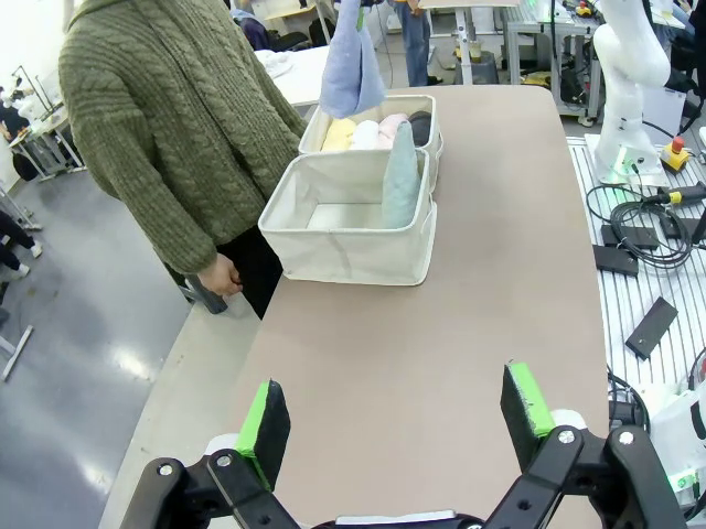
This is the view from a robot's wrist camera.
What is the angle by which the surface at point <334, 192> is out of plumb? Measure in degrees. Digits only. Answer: 2
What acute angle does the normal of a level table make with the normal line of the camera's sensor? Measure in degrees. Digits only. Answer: 42
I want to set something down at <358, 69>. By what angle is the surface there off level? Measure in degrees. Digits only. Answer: 86
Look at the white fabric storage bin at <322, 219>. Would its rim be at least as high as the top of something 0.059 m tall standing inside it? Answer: yes
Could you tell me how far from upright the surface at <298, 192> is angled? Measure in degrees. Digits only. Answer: 5
